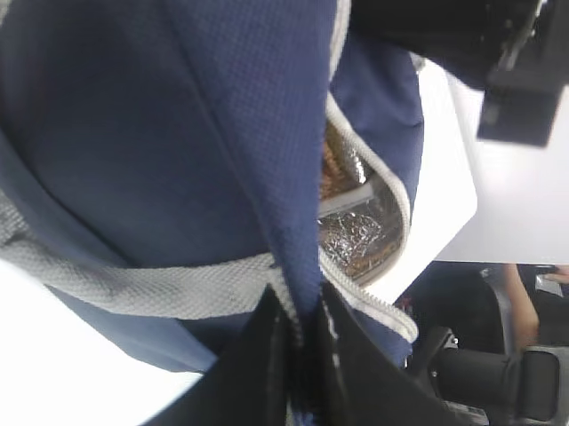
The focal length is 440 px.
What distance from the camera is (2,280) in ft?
0.96

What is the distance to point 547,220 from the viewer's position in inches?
32.81

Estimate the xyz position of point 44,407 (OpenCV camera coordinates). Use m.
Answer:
(-0.164, 0.144, 0.302)

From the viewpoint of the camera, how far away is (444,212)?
74.8cm

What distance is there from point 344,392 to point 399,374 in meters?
0.01

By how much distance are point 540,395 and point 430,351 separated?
0.14 metres

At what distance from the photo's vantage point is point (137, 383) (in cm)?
34.9

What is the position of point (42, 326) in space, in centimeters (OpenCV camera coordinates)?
(-16.8, 8.9, 30.7)

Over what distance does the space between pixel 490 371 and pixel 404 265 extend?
17.1 cm

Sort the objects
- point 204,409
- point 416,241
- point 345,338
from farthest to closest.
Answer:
point 416,241, point 345,338, point 204,409

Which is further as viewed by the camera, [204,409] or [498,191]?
[498,191]

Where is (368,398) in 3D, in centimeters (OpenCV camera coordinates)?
(1.3, 3.0, 6.7)

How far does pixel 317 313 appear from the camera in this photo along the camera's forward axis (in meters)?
0.10

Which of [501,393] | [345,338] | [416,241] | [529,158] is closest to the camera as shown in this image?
[345,338]

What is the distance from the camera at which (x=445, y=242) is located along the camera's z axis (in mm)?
739

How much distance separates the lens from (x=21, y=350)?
296mm

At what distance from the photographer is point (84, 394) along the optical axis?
321 millimetres

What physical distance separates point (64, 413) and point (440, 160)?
2.127 feet

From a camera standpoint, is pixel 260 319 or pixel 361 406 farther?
pixel 260 319

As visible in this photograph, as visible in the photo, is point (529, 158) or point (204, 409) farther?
point (529, 158)

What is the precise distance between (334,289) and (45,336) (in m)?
0.28

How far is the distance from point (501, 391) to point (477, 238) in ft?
1.39

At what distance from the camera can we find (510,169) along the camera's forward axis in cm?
82.0
